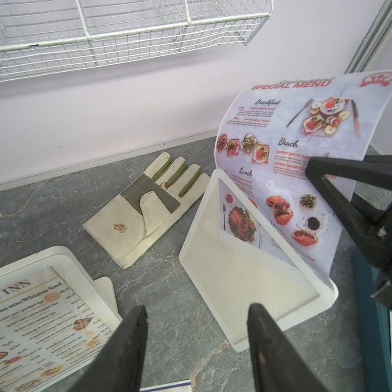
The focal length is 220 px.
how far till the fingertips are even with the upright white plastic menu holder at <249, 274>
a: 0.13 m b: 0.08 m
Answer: a
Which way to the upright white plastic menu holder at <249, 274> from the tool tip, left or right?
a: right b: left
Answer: a
